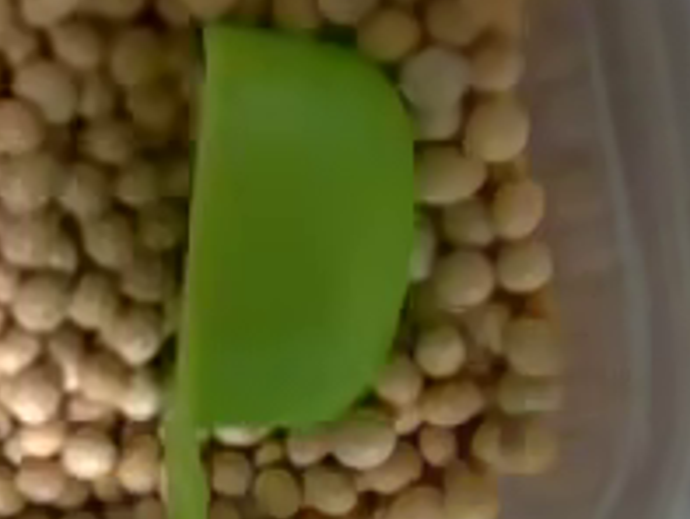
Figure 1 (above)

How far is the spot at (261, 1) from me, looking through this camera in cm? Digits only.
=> 12.1
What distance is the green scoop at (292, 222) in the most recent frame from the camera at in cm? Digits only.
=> 11.8
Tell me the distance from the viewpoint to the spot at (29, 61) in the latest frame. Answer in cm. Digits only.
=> 11.9
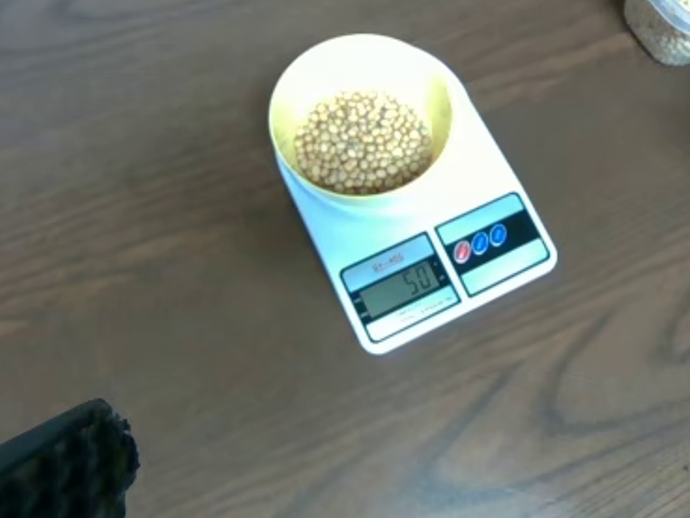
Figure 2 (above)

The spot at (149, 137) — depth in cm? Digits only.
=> 48.4
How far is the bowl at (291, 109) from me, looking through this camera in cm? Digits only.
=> 40.8
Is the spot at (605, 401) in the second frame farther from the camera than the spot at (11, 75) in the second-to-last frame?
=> Yes.
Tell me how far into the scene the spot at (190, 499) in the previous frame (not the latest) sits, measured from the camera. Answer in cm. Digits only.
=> 11.2
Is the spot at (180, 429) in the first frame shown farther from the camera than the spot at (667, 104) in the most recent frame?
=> No.
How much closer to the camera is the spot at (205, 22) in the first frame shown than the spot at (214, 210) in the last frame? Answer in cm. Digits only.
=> 34.2
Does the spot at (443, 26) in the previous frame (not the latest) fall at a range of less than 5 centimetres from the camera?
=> No.
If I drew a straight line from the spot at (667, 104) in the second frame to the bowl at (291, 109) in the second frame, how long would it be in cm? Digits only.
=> 30.5
